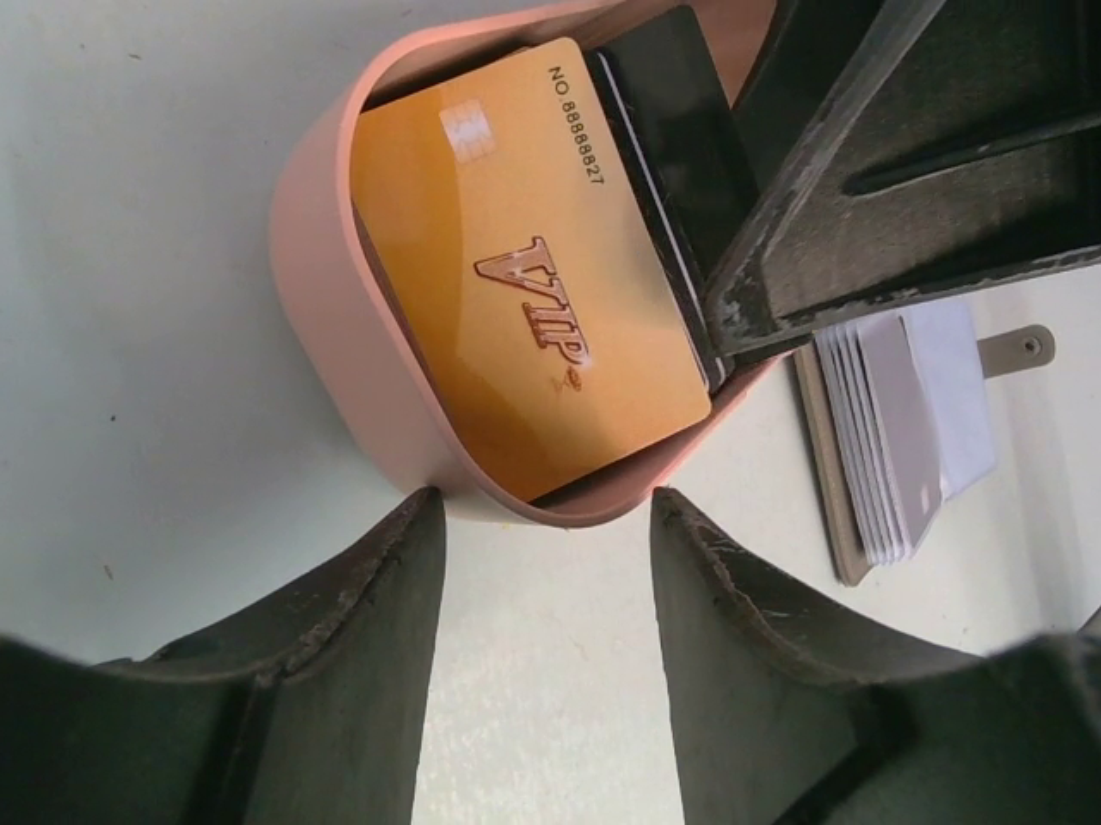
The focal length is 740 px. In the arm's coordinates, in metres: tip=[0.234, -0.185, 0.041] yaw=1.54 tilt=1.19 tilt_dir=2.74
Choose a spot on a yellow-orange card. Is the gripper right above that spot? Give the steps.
Yellow-orange card: at (492, 189)
Going straight down, the gripper lands at: (546, 502)
Error right in the picture: about -0.013 m
Error up in the picture: about 0.064 m
Picture right, in the arm's axes = (cos(yaw), sin(yaw)) = (cos(1.54), sin(1.54)) = (0.031, 1.000)
Picture up, in the arm's axes = (-sin(yaw), cos(yaw)) = (-1.000, 0.031)
Move = error right * picture right + error up * picture up = -0.013 * (0.031, 1.000) + 0.064 * (-1.000, 0.031) = (-0.064, -0.011) m
Target = tip + move = (0.234, -0.185) + (-0.064, -0.011) = (0.170, -0.196) m
Distance to move = sqrt((-0.064)^2 + (-0.011)^2) = 0.065 m
Lined up (within 0.02 m)? 0.065 >= 0.02, so no
